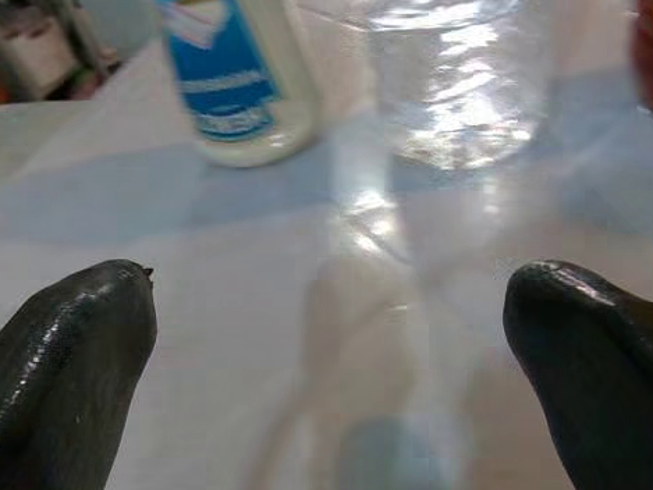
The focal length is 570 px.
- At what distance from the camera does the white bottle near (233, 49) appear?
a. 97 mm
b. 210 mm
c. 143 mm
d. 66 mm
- b
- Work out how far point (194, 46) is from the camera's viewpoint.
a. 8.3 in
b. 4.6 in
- a
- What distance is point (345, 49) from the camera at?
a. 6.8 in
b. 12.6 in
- b
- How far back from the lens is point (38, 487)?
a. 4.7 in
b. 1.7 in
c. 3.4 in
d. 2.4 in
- d
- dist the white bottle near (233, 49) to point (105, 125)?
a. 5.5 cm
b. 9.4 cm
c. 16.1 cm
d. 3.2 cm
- c
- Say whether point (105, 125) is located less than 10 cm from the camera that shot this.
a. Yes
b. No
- b
